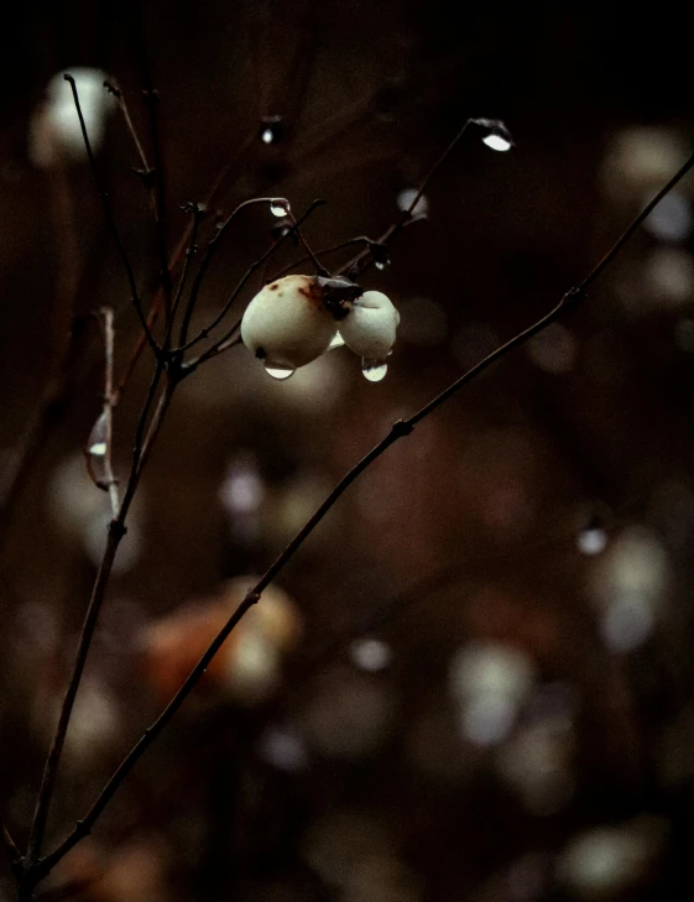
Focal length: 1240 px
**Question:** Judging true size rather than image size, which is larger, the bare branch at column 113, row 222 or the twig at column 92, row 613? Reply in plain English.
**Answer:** bigger is the twig

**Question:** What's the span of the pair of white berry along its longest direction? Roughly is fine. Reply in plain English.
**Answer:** close to 2 cm

